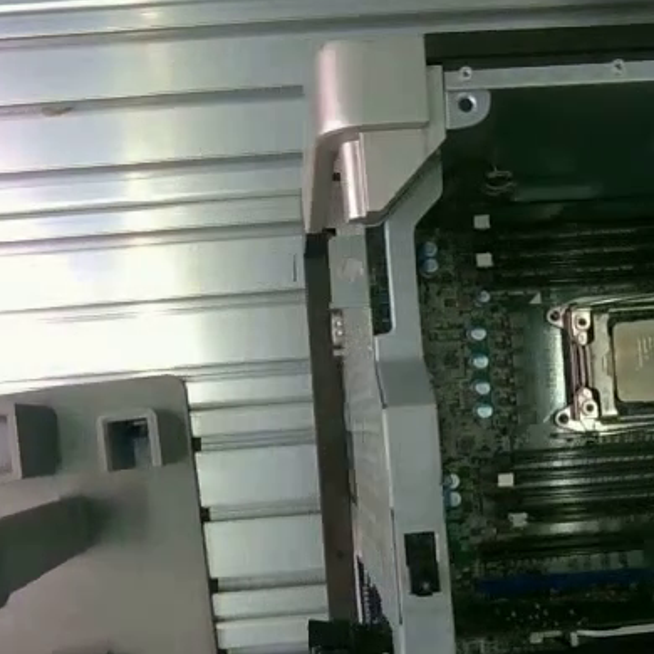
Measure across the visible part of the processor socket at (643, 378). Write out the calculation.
Actual span ≈ 7.2 cm
Edges: (638, 296), (647, 428)
Span in the image = √((647 − 638)² + (428 − 296)²) = 132 px
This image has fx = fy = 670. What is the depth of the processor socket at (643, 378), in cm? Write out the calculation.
Depth = focal length × actual span ÷ span in the image = 670 × 7.2 ÷ 132 = 36.5 cm
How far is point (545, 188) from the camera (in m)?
0.350
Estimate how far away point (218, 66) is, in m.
0.380
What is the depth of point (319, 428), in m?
0.355
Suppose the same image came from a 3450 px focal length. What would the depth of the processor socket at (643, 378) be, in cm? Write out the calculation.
Depth = focal length × actual span ÷ span in the image = 3450 × 7.2 ÷ 132 = 188.2 cm
